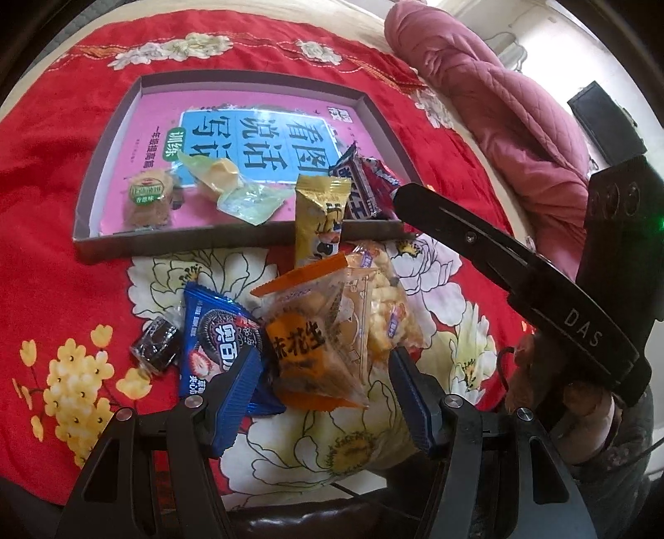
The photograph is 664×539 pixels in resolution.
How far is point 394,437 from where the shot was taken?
172mm

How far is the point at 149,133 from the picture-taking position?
0.556 feet

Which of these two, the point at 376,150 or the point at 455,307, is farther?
the point at 376,150

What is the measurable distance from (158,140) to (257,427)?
0.251m

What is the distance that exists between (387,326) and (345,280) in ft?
0.235

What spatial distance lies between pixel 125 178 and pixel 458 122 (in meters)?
0.745

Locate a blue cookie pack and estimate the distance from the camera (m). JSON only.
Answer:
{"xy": [216, 340], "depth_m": 0.133}

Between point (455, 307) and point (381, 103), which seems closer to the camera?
point (455, 307)

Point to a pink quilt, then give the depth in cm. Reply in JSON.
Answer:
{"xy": [511, 120], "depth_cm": 45.2}

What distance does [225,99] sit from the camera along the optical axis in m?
0.220

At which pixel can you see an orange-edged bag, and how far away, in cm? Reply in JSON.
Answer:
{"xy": [311, 336], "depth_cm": 11.9}

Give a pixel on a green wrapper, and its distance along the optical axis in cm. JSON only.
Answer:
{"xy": [233, 187], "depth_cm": 15.4}

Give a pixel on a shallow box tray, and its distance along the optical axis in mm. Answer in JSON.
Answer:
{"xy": [233, 239], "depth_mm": 158}

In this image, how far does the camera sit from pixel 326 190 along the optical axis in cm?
14.3

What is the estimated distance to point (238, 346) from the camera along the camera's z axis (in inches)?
5.39

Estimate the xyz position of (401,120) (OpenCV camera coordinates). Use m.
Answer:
(0.116, -0.257, 0.329)

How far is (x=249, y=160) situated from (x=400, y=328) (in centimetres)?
19.0

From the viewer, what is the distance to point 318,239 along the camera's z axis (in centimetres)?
14.7

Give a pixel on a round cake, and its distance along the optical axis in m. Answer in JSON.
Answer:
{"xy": [147, 199], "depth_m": 0.130}

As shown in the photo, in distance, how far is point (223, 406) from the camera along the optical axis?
0.238 ft

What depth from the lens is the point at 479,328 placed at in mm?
251

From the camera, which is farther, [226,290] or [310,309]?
[226,290]

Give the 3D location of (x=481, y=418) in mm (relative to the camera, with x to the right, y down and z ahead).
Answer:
(51, 45, 65)
